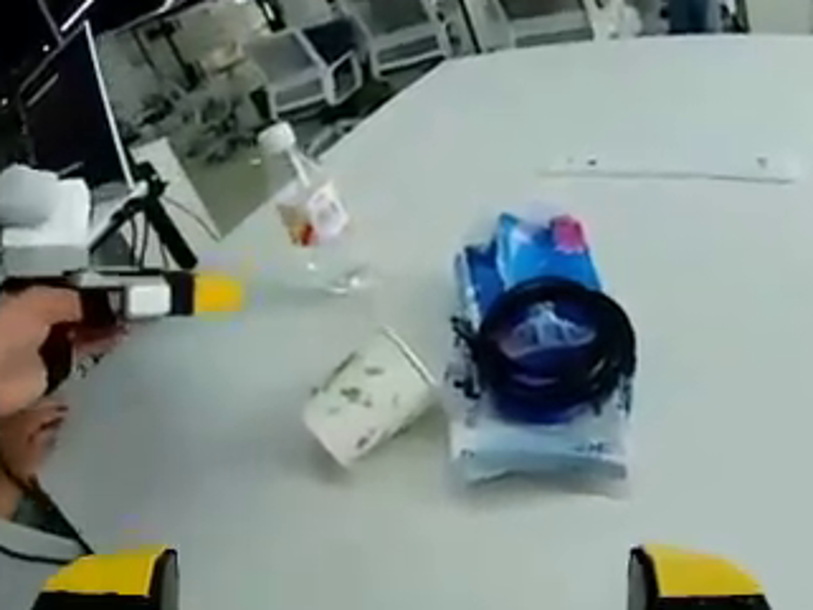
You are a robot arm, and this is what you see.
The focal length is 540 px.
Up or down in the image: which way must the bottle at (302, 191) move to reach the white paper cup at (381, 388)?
Down
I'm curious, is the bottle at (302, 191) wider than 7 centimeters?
Nope
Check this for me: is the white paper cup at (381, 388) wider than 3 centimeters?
Yep
